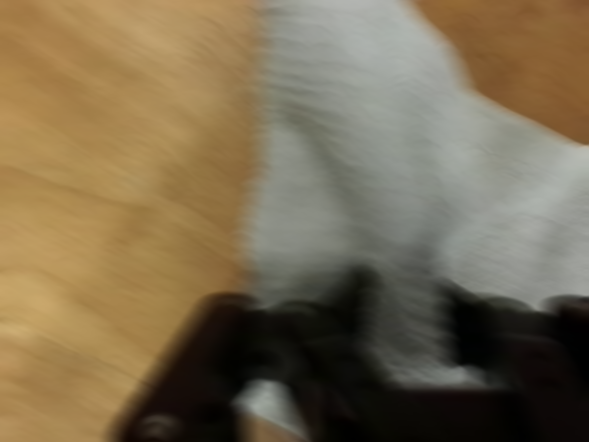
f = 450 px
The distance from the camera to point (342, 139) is 0.16 metres.
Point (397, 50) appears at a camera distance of 0.16 metres.
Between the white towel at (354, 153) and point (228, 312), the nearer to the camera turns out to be point (228, 312).
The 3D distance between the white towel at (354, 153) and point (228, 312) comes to 0.07 metres.
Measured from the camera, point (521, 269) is 0.17 metres away.
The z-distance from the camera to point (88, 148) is 0.18 metres.
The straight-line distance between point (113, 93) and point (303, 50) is 0.07 metres.
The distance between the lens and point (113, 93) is 0.17 metres.
